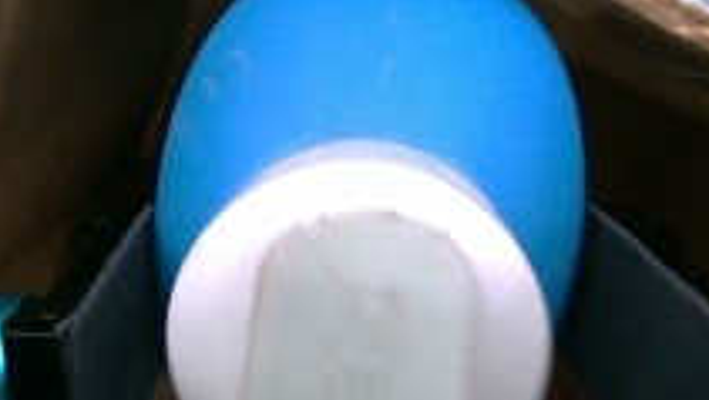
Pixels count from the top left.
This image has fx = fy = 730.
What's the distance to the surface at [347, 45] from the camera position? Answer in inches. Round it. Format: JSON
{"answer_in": 3}
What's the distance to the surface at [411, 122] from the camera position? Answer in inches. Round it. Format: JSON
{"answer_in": 3}
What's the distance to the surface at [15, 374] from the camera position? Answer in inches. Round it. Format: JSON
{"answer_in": 3}
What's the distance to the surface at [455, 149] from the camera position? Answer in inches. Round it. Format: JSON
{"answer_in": 3}
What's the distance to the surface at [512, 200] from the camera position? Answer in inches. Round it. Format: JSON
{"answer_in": 3}
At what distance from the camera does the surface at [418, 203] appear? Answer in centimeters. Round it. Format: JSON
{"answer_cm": 6}
